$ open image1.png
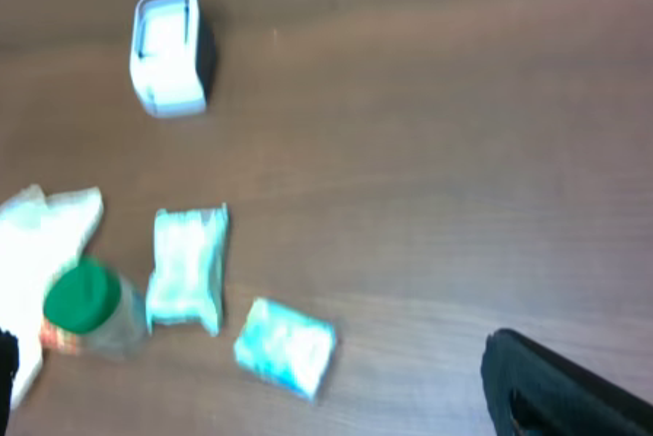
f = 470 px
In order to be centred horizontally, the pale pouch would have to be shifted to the right.
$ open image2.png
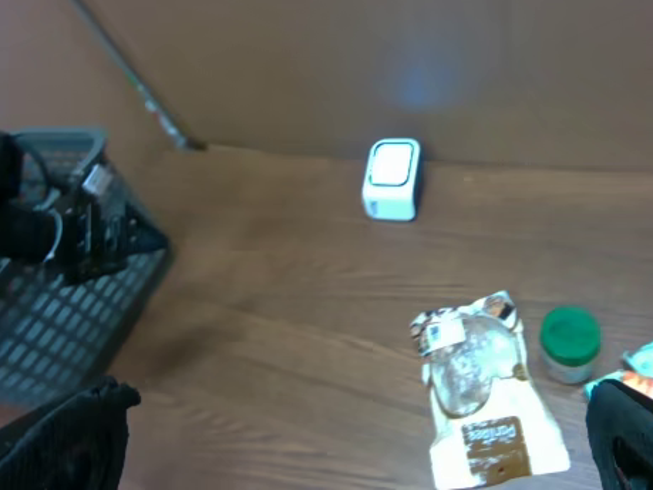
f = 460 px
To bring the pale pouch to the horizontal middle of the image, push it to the left.
